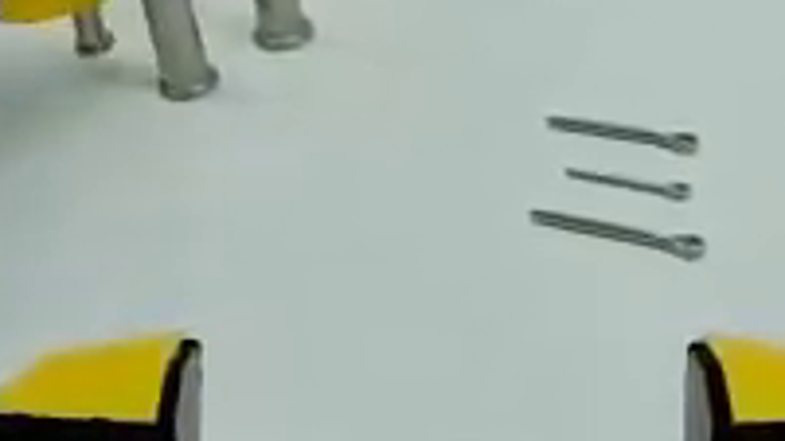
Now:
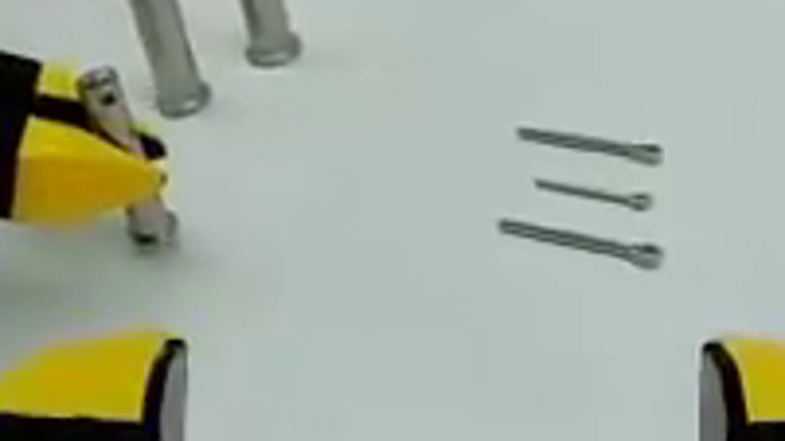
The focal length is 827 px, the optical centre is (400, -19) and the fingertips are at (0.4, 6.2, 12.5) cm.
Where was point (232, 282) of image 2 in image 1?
[241, 265]
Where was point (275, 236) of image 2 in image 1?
[285, 220]
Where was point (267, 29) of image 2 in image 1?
[278, 11]
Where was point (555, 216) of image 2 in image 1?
[588, 206]
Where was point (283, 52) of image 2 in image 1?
[294, 36]
